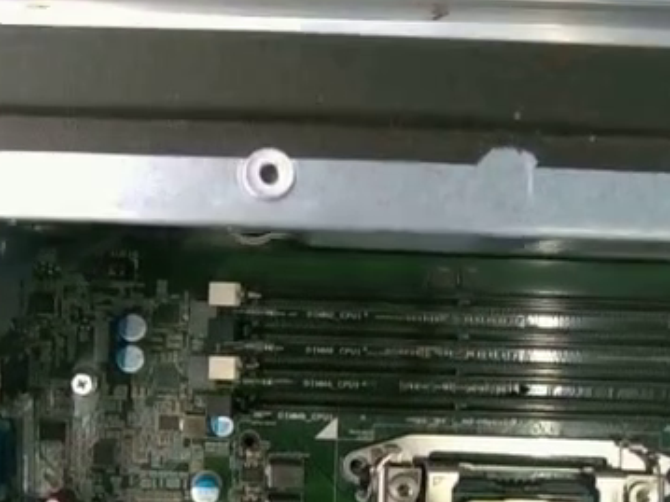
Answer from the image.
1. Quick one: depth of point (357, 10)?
257 mm.
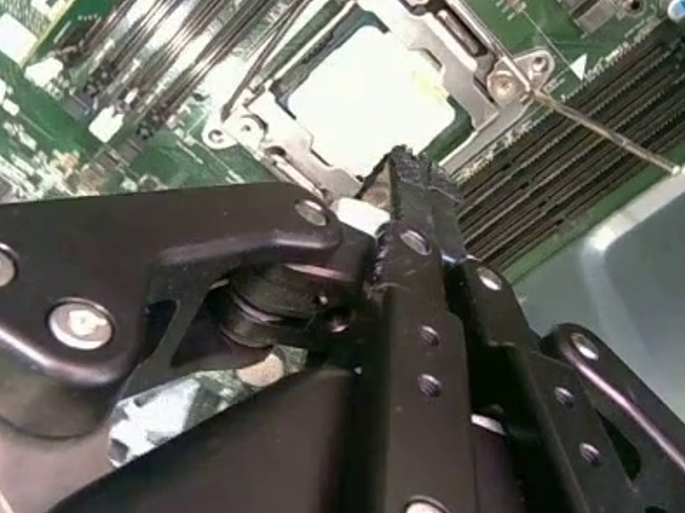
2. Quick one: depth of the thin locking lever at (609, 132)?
226 mm.
